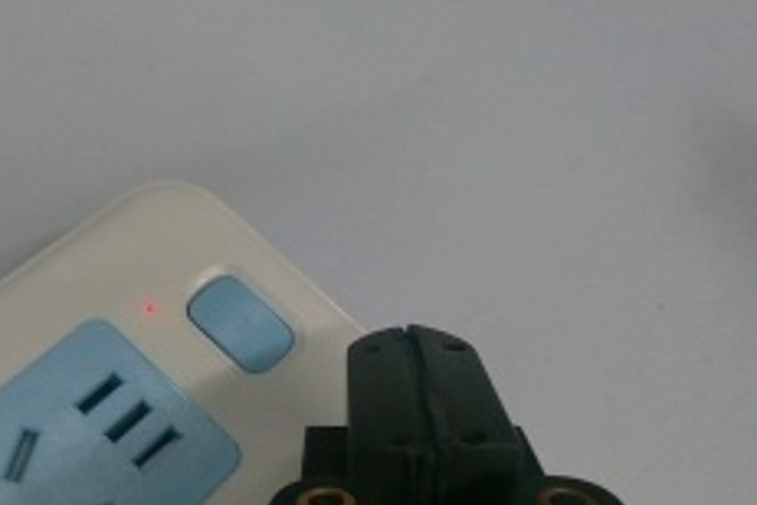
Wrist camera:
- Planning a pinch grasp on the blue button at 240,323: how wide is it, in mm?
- Something like 12 millimeters.
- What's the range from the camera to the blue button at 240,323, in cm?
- Close to 12.0 centimeters.
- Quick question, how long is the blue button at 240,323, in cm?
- It comes to about 1.9 centimeters.
